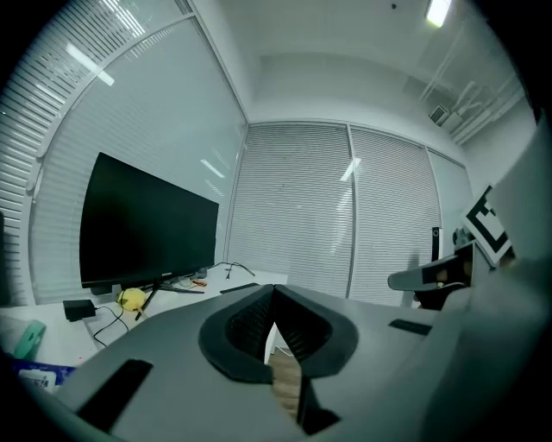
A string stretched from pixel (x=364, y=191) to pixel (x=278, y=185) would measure 78.3 centimeters.
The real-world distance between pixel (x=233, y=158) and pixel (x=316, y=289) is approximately 138.4 centimeters.
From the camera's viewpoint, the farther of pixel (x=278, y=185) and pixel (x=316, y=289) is pixel (x=278, y=185).
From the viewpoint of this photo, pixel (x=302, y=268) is 101.0 centimeters away.
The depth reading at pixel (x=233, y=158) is 114.1 centimeters.
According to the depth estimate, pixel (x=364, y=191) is 101.1 centimeters from the camera.
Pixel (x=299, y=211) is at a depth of 108.4 centimeters.
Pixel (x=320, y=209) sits 105.7 centimeters from the camera.
